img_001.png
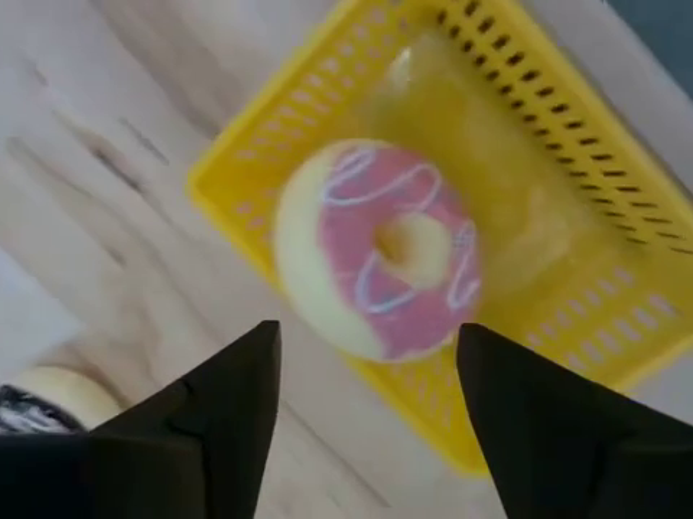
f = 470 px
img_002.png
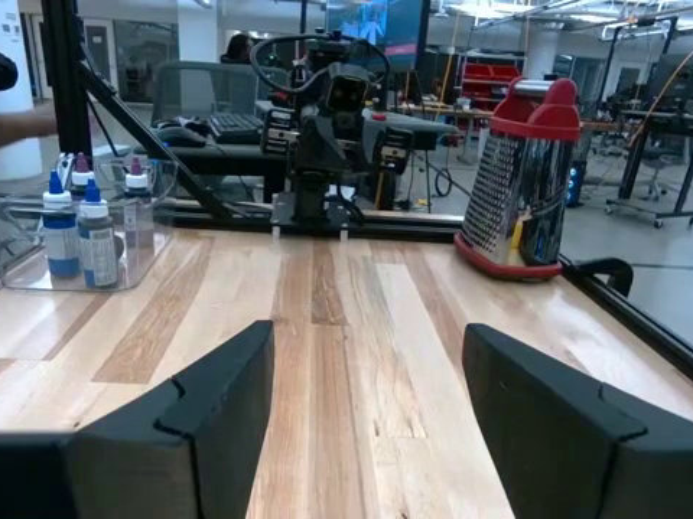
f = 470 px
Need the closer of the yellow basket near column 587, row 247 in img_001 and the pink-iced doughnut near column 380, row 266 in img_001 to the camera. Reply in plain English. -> Closer: the pink-iced doughnut
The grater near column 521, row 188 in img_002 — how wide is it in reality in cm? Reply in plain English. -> Best guess: 11.8 cm.
